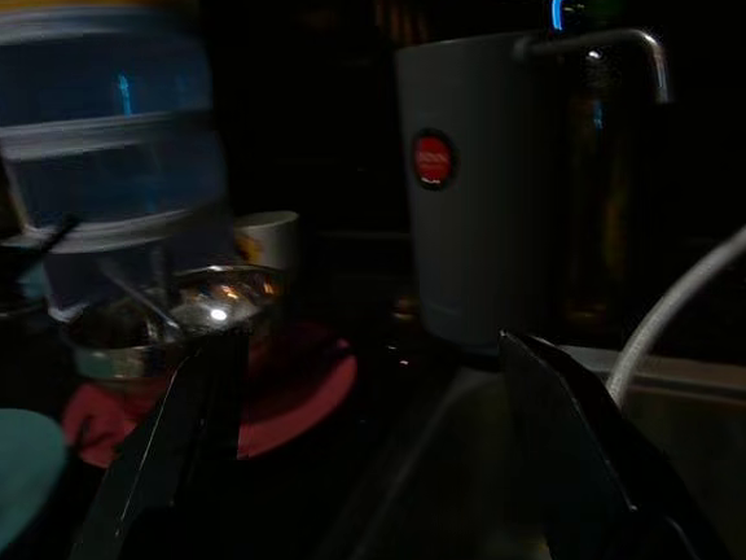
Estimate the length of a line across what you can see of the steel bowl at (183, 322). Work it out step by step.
Physical size ≈ 14.3 cm
Edge pixels: (73, 350), (283, 297)
Apparent size = sqrt((283 - 73)^2 + (350 - 297)^2) = 217 px
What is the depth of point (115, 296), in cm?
43.0
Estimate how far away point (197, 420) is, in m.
0.08
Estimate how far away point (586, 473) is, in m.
0.07
